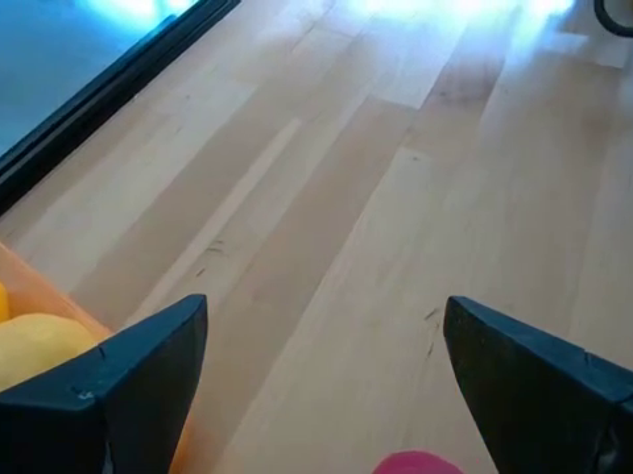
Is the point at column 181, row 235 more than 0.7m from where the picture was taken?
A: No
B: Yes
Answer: A
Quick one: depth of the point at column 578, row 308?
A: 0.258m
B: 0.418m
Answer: A
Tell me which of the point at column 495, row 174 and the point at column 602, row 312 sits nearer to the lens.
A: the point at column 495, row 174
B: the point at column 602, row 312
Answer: B
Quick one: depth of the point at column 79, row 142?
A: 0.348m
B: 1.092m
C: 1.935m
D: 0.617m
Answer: A
